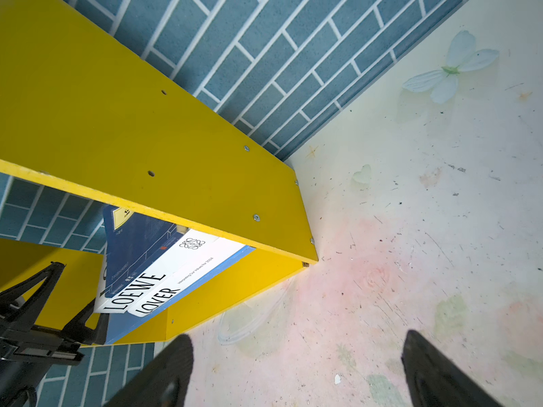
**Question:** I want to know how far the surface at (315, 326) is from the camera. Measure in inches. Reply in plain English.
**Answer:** 13.9 inches or so.

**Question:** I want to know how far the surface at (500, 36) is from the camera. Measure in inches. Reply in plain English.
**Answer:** 11.6 inches or so.

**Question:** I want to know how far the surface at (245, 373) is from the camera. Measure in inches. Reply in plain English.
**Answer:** 16.5 inches or so.

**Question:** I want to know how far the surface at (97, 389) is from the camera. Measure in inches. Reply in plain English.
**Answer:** 23.8 inches or so.

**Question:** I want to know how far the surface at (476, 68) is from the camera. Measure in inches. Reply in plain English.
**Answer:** 11.9 inches or so.

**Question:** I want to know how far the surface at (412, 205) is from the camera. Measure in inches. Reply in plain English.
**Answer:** 12.0 inches or so.

